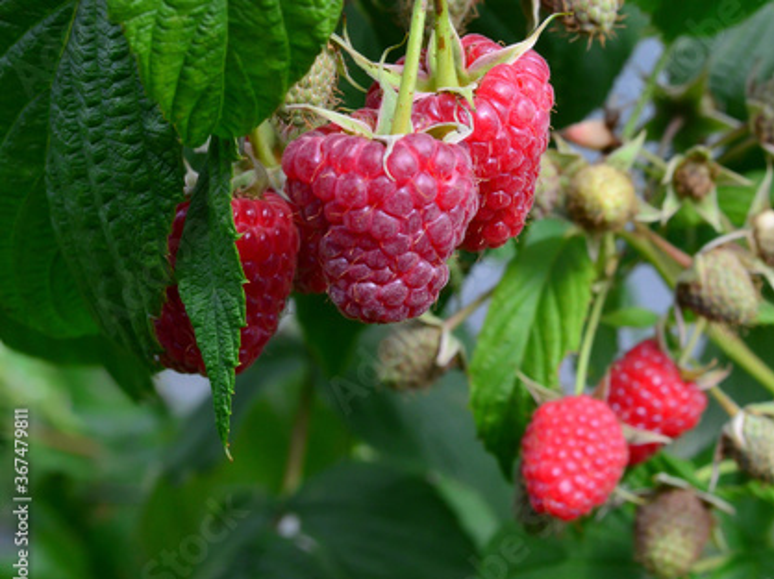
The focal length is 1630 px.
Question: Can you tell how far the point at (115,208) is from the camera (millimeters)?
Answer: Approx. 183 mm

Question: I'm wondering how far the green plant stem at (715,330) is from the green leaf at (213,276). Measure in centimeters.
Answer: Approx. 11.4 cm

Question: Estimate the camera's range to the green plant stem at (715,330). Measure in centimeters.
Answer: Approx. 26.5 cm

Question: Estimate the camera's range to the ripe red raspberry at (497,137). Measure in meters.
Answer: Approx. 0.181 m

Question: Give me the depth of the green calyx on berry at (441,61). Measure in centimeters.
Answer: Approx. 18.2 cm

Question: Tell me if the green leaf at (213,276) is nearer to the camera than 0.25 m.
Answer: Yes

